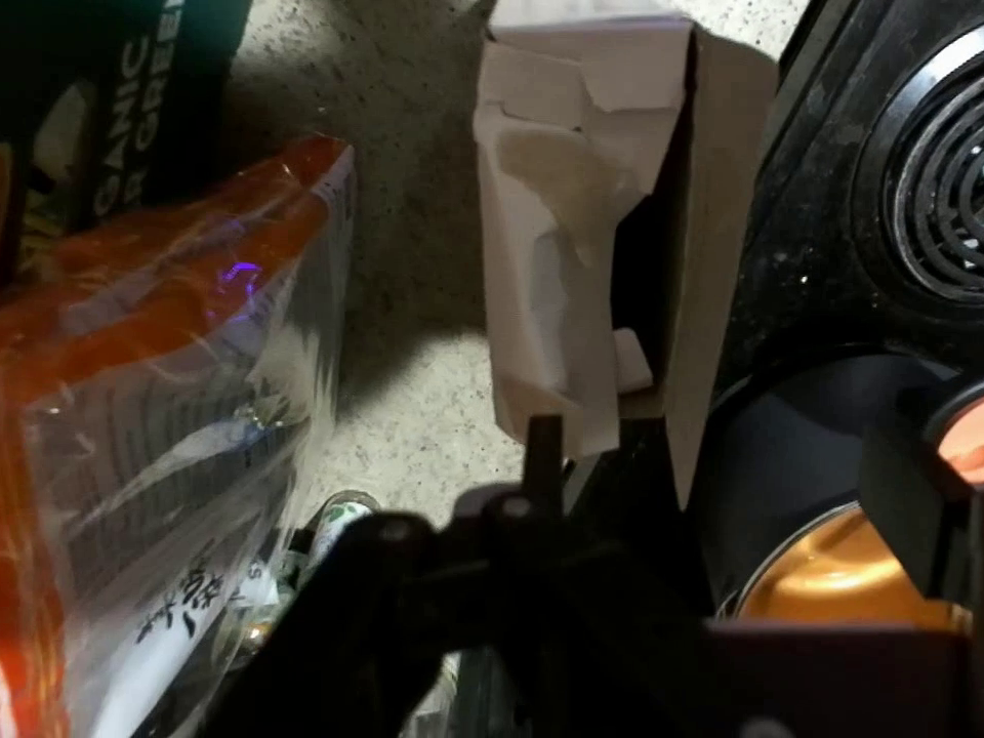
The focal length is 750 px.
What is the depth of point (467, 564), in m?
0.115
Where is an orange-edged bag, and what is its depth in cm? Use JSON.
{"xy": [109, 408], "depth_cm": 26.4}
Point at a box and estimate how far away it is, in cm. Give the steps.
Pixel: (623, 98)
Edge pixels: (482, 217), (737, 268)
Apparent size = sqrt((737 - 482)^2 + (268 - 217)^2) = 260 px
Actual size: about 7.5 cm
Depth = focal length * actual size / apparent size = 750 * 7.5 / 260 = 21.6 cm
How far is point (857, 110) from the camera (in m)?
0.430
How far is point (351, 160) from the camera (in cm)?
45.8
